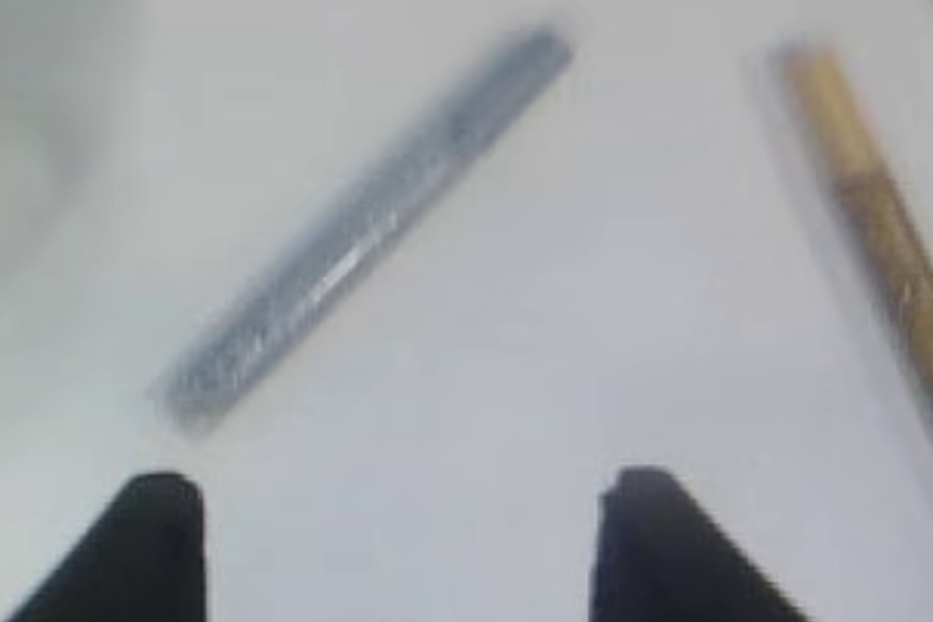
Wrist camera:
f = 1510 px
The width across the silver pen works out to 18 millimeters.
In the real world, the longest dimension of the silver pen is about 129 millimeters.
